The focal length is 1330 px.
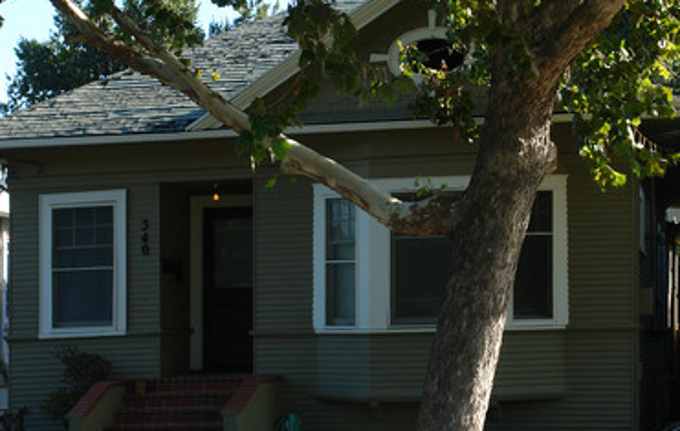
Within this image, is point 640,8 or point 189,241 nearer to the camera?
point 640,8

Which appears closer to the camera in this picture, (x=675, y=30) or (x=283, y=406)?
(x=675, y=30)

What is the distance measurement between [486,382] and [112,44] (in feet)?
12.3

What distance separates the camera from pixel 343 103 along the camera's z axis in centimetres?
1595

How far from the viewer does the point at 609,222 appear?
1559 centimetres

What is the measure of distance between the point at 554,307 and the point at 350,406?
9.10 ft

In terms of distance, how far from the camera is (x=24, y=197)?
17.7 meters

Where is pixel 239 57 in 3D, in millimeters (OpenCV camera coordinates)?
(-1402, -2192, 18408)

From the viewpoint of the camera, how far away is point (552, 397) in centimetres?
1552

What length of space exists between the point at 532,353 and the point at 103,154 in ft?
20.3

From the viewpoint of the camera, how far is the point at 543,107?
9.43m

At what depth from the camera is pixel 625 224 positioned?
15566 mm

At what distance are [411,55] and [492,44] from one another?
415 centimetres

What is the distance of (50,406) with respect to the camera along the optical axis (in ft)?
55.1

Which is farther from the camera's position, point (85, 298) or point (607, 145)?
point (85, 298)

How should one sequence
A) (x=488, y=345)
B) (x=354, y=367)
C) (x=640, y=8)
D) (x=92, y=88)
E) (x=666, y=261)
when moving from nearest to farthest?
(x=488, y=345)
(x=640, y=8)
(x=354, y=367)
(x=92, y=88)
(x=666, y=261)

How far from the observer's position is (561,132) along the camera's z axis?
15.5m

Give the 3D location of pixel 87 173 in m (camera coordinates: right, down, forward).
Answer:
(-3.36, -0.56, 17.54)

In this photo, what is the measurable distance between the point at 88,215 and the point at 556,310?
632cm

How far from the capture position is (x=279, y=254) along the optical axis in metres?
16.6

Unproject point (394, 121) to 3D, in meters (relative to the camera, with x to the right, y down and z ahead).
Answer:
(0.64, -1.09, 15.46)

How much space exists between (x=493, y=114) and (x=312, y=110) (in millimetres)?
6761

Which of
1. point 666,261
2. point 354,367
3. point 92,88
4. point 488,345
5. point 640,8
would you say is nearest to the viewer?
point 488,345
